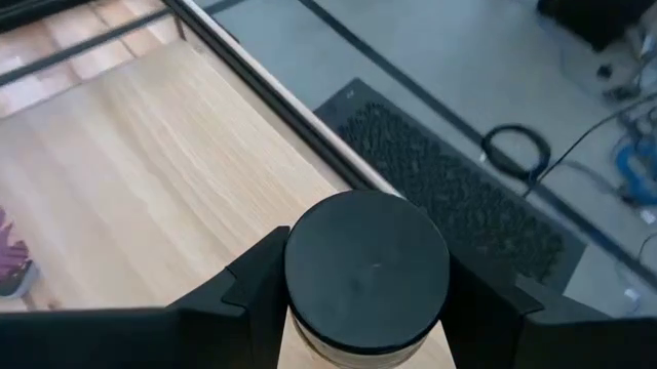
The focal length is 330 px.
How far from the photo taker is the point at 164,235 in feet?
0.796

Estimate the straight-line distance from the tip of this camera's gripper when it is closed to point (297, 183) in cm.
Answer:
16.8

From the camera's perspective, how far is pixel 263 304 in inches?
2.70

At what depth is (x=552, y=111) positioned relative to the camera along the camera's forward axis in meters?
1.593

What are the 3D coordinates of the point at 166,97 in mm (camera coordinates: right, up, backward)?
(-148, 80, -298)

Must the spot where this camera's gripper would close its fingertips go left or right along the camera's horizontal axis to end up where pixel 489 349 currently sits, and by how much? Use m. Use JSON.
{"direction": "right", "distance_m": 0.023}

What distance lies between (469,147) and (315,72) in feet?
2.538

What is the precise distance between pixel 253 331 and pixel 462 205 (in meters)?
0.660

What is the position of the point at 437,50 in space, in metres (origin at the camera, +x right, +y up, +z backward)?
(0.556, 0.698, -1.704)

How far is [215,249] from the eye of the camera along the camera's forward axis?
24.1cm

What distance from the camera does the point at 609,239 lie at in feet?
4.320

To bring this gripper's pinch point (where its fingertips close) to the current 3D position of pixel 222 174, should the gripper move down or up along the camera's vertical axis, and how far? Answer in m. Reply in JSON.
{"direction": "up", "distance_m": 0.028}

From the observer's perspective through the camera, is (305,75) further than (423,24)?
No

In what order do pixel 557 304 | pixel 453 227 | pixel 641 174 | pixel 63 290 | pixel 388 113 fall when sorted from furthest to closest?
pixel 641 174
pixel 388 113
pixel 453 227
pixel 63 290
pixel 557 304

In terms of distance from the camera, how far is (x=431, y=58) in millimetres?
1673

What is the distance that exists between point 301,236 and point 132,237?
201 mm

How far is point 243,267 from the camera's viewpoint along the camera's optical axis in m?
0.076

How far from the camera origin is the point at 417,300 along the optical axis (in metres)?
0.084

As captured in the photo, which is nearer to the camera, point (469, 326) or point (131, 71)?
point (469, 326)

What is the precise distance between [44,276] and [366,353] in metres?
0.249

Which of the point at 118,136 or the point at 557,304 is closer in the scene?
the point at 557,304

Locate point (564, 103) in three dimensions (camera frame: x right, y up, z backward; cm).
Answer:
(115.7, 41.0, -162.5)

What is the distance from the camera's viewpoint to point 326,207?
0.321 ft

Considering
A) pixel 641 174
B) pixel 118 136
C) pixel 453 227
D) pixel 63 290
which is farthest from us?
pixel 641 174

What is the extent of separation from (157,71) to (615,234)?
5.545ft

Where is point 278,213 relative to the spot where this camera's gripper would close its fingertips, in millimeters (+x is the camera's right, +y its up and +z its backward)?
(-50, -3, -149)

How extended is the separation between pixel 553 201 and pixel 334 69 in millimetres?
1120
